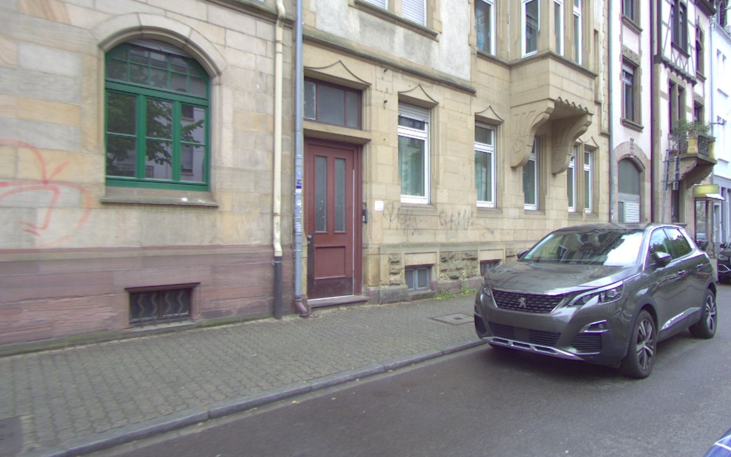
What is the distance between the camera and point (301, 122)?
23.9 ft

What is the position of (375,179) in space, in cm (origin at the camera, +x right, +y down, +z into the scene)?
(19, -88, 829)

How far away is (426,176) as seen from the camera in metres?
9.50

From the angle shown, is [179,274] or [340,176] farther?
[340,176]

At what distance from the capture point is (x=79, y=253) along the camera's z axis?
534 centimetres

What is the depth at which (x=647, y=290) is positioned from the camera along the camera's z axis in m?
4.66

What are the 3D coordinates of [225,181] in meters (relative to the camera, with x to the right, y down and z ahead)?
(-2.04, -0.66, 6.51)

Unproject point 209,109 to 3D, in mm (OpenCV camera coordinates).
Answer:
(-2285, -1673, 6556)

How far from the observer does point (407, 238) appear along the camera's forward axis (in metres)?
8.81

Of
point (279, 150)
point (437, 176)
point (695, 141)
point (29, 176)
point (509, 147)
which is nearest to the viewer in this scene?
point (29, 176)

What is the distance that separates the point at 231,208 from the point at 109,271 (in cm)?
174

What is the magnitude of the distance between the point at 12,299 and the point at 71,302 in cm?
55

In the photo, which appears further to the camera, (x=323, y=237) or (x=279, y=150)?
(x=323, y=237)

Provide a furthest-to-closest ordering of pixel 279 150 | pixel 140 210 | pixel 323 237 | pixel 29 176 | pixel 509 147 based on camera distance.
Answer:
pixel 509 147, pixel 323 237, pixel 279 150, pixel 140 210, pixel 29 176

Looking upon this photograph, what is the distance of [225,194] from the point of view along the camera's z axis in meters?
6.51

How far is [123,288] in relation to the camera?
5.61 meters

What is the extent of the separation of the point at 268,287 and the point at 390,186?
9.95ft

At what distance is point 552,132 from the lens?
12294mm

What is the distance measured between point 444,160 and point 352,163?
7.50 feet

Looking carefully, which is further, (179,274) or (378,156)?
(378,156)

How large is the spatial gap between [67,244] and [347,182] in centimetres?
441

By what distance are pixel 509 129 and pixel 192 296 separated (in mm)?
8299

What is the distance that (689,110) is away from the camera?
62.4ft
